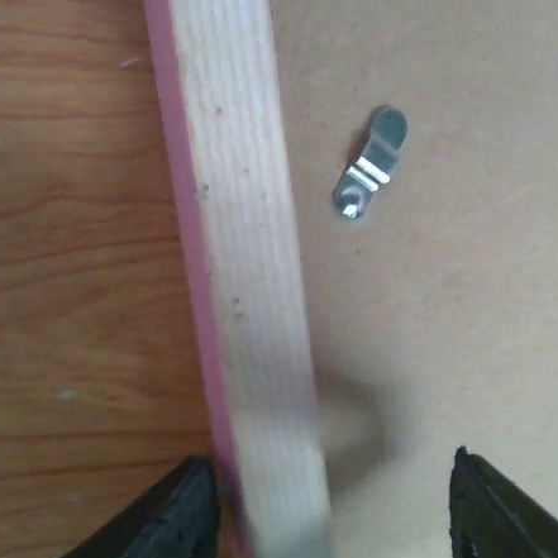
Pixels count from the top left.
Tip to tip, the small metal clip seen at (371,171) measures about 24 mm.
